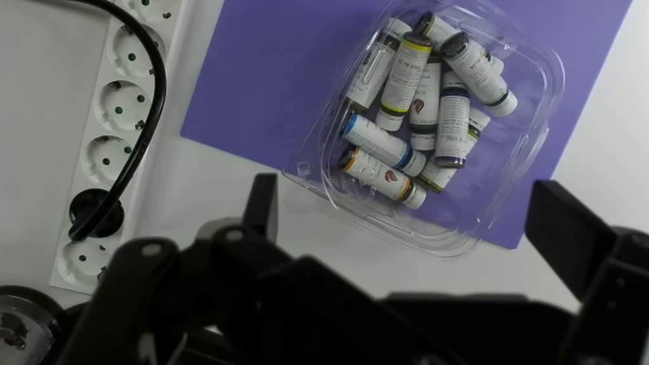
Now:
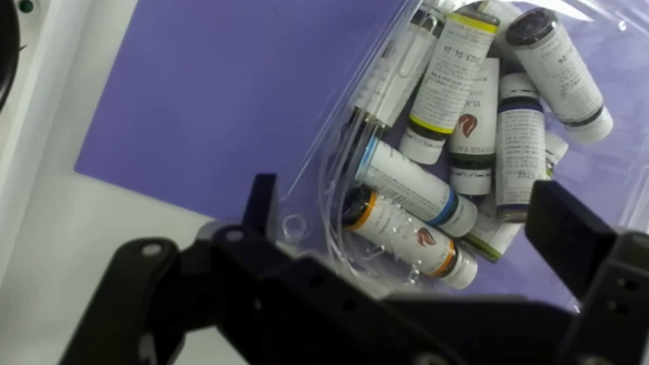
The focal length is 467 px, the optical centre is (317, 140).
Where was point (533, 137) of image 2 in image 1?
[459, 114]
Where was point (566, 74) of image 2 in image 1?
[477, 75]
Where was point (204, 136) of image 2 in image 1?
[254, 114]
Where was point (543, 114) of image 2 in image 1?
[469, 98]
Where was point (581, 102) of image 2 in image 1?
[490, 91]
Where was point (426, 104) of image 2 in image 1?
[388, 94]
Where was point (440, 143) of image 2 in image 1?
[400, 118]
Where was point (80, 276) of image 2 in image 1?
[185, 196]
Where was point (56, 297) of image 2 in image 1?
[172, 208]
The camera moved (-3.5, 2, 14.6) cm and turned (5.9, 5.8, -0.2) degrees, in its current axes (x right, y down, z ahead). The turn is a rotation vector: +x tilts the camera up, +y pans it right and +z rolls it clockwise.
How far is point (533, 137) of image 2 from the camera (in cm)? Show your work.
Match in image 1: (459, 114)
Lens distortion: small
Without the rotation = (459, 114) rotated by (-5.9, -5.8, 0.2) degrees = (409, 163)
Parallax in x = 409 - 533 = -124 px
Pixels from centre = 409 - 317 = 92 px
Depth = (focal length · move right - pixels from centre · move ahead) / parallax = (467 · (-3.5) - 92 · 14.6) / (-124) = (-1634.5 - 1343.2) / (-124) = -2977.7 / (-124) = 24.0 cm
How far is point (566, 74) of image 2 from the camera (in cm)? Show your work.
Match in image 1: (477, 75)
Lens distortion: small
Without the rotation = (477, 75) rotated by (-5.9, -5.8, 0.2) degrees = (425, 125)
Parallax in x = 425 - 566 = -141 px
Pixels from centre = 425 - 317 = 108 px
Depth = (focal length · move right - pixels from centre · move ahead) / parallax = (467 · (-3.5) - 108 · 14.6) / (-141) = (-1634.5 - 1576.8) / (-141) = -3211.3 / (-141) = 22.8 cm
